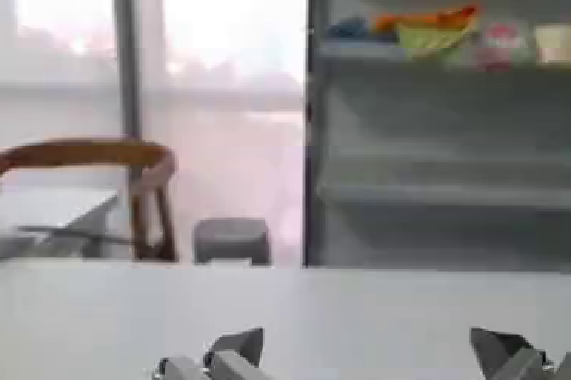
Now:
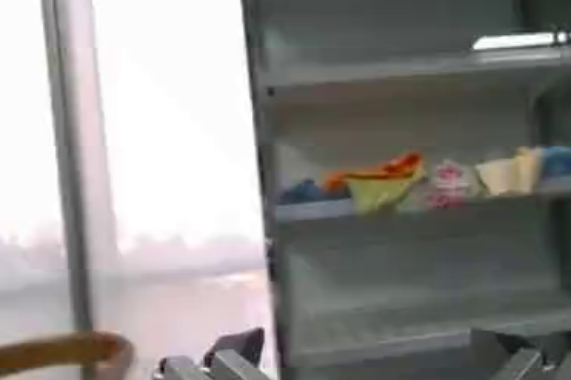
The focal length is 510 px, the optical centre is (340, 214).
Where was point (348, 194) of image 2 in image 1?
[396, 39]
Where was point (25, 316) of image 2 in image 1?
[80, 115]
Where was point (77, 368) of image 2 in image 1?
[126, 167]
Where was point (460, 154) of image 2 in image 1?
[524, 14]
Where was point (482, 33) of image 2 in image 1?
out of view
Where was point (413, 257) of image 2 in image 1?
[451, 115]
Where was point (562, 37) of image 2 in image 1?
out of view
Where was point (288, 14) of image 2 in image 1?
out of view
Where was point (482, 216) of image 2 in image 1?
[529, 82]
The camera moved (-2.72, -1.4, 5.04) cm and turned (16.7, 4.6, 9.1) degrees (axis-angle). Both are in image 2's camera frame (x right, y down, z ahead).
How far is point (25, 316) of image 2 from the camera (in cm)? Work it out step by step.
Match in image 1: (80, 115)
Lens distortion: small
Corrected for the turn = (80, 115) rotated by (-16.7, -4.6, -9.1) degrees = (26, 311)
Disparity in y = 311 - 316 = -5 px, too small to triangulate
Depth by eye ≈ 177.5 cm
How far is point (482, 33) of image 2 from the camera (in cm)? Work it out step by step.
Match in image 1: out of view, so can't triangulate
Depth by eye ≈ 172.9 cm
